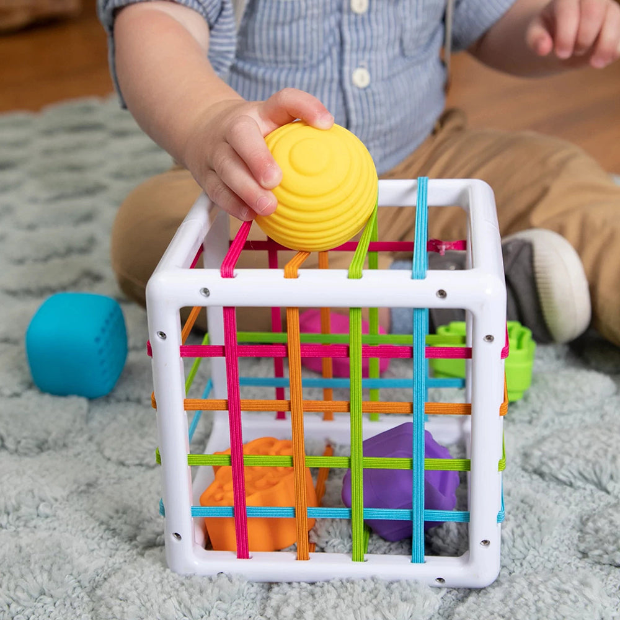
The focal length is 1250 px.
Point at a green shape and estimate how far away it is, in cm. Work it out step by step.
Pixel: (512, 363)
Endpoints: (426, 343), (533, 363)
Apparent size = √((533 - 426)² + (363 - 343)²) = 109 px
Physical size ≈ 5.9 cm
Depth = focal length · physical size / apparent size = 1250 · 5.9 / 109 = 67.7 cm
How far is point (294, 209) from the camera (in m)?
0.518
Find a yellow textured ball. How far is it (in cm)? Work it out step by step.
Pixel: (319, 187)
Endpoints: (313, 250), (325, 130)
Apparent size = √((325 - 313)² + (250 - 130)²) = 121 px
Physical size ≈ 5.0 cm
Depth = focal length · physical size / apparent size = 1250 · 5.0 / 121 = 51.7 cm
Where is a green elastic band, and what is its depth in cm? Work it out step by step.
Pixel: (332, 462)
Endpoints: (155, 457), (505, 464)
Apparent size = √((505 - 155)² + (464 - 457)²) = 350 px
Physical size ≈ 14.6 cm
Depth = focal length · physical size / apparent size = 1250 · 14.6 / 350 = 52.1 cm
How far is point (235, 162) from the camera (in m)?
0.534
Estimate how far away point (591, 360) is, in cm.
73.5
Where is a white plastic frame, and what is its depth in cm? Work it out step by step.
Pixel: (332, 294)
Endpoints: (162, 440), (503, 322)
Apparent size = √((503 - 162)² + (440 - 322)²) = 361 px
Physical size ≈ 14.8 cm
Depth = focal length · physical size / apparent size = 1250 · 14.8 / 361 = 51.2 cm
